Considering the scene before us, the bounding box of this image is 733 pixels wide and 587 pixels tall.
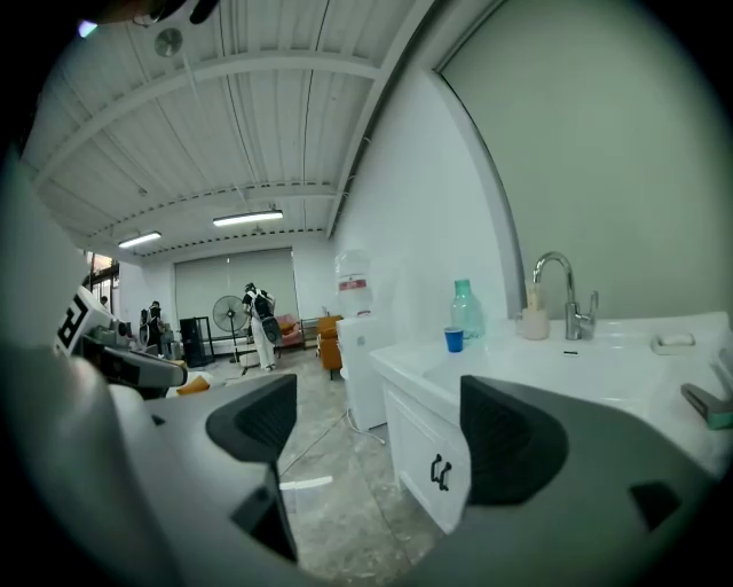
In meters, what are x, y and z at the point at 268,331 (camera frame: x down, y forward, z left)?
(0.651, 2.509, 1.629)

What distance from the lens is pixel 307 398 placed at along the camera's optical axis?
167.7 centimetres

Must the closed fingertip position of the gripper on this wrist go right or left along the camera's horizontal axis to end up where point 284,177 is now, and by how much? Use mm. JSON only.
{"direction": "left", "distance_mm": 1308}

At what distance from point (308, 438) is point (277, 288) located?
383.3 cm

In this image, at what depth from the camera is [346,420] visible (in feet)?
4.166

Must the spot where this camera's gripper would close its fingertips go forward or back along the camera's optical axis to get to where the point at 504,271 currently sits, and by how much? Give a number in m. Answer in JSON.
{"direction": "forward", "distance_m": 0.486}

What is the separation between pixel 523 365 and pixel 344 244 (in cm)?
330.3

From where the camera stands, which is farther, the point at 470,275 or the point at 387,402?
the point at 470,275

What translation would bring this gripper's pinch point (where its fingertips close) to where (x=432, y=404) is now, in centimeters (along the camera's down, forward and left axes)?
(17.2, 19.4, -13.1)

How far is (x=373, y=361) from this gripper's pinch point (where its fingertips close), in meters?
0.497

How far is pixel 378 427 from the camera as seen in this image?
3.741 ft

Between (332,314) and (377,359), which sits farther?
(332,314)

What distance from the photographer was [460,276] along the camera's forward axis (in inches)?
32.05

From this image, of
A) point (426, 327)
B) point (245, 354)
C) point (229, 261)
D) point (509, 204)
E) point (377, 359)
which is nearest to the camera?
point (377, 359)

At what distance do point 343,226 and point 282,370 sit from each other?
281.9 cm

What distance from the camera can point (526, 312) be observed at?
0.463 meters

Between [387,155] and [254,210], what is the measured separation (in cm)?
290.1

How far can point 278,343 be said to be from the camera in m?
2.674

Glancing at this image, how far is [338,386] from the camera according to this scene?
74.47 inches

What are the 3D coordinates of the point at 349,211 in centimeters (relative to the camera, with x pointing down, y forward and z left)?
(-130.5, 267.8, 33.4)

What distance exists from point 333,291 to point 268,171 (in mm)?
2921

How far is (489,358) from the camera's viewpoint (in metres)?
0.413

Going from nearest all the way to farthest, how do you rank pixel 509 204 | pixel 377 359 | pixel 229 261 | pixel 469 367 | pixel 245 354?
pixel 469 367 < pixel 377 359 < pixel 509 204 < pixel 245 354 < pixel 229 261

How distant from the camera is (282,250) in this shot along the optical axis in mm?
4222

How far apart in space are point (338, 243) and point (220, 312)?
10.491 feet

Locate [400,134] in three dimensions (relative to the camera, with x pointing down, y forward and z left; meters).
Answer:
(-1.231, 1.079, -0.235)
